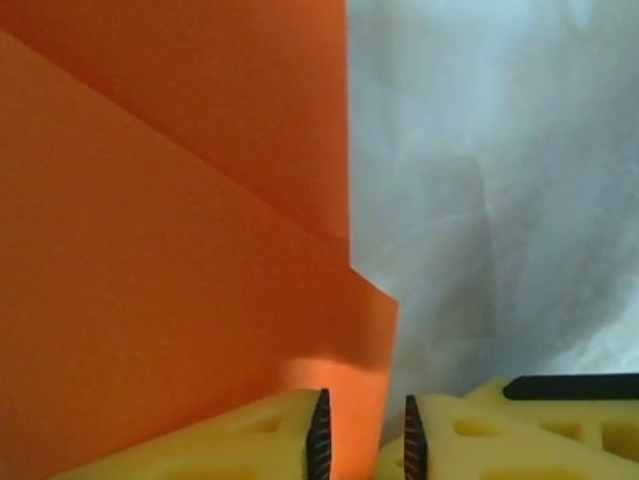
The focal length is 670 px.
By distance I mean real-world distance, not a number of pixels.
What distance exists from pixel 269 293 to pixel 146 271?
0.02 m

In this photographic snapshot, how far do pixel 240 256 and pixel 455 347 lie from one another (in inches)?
2.85

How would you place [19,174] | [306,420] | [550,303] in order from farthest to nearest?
[550,303] → [306,420] → [19,174]

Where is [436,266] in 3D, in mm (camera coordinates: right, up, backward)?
(22, -5, -122)

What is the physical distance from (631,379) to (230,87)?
0.324ft

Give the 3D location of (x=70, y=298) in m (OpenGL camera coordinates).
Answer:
(-0.025, -0.006, -0.070)

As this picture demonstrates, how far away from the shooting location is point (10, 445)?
72 millimetres

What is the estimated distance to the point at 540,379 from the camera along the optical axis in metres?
0.13

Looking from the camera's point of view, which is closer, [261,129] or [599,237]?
[261,129]

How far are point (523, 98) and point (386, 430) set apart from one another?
0.07m

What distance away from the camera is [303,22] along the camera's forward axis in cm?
7.3

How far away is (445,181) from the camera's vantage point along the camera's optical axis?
0.370 ft

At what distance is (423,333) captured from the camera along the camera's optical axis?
5.04 inches

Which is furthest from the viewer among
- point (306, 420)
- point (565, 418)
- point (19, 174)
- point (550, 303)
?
point (550, 303)

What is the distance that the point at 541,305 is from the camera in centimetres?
15.8

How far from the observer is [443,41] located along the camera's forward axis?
9.7 cm

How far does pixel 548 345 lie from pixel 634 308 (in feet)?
0.17

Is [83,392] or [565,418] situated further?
[565,418]

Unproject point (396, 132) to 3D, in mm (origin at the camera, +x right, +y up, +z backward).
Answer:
(12, 16, -100)

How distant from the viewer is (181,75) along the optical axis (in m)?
0.07

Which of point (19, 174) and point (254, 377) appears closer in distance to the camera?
point (19, 174)

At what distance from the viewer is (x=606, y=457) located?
7.2cm

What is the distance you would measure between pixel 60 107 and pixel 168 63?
11mm
